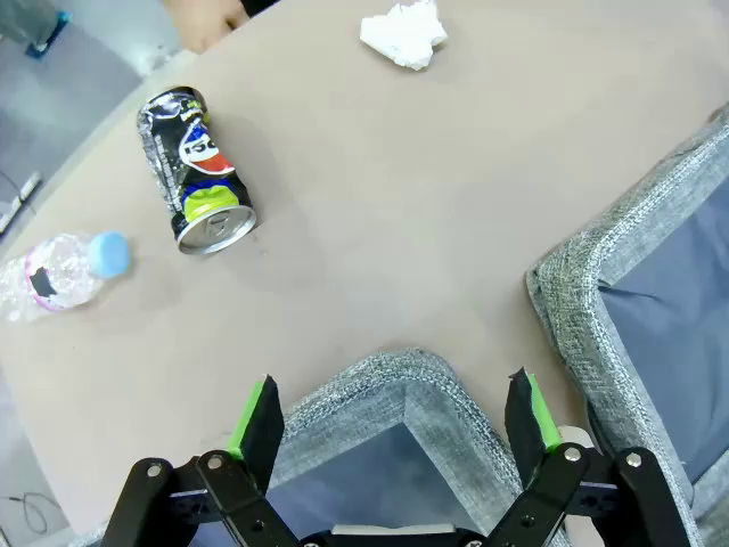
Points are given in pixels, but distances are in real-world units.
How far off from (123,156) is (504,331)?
1.032 feet

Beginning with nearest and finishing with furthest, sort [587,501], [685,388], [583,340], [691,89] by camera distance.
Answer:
[587,501], [583,340], [685,388], [691,89]

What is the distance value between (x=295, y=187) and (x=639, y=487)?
0.24m

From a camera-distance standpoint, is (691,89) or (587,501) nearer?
(587,501)

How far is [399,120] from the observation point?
0.832 ft

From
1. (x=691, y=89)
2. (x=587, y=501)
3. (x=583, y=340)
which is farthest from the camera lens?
(x=691, y=89)

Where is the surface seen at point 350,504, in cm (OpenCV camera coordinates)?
(-1.1, 13.6, 22.6)

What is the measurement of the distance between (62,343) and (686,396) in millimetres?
471

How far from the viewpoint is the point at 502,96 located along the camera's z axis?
0.24 m

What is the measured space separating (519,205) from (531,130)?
0.172ft

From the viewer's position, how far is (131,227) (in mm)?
279

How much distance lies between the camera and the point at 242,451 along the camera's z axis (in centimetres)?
9.8

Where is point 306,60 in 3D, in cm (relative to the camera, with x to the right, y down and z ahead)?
(-4.5, -15.9, 27.0)

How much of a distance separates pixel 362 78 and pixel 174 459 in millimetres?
300

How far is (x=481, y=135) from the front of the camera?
24.4 centimetres

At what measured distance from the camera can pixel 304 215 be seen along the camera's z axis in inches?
10.12

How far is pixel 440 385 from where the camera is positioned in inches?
7.81

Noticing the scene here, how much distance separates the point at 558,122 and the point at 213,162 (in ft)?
0.72

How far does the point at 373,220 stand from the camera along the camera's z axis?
25.0cm

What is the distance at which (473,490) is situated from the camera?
0.695 ft

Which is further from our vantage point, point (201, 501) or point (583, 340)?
point (583, 340)

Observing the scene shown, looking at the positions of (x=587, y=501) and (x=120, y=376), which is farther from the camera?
(x=120, y=376)

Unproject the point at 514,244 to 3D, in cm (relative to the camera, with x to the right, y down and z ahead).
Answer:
(8.6, -2.1, 23.4)
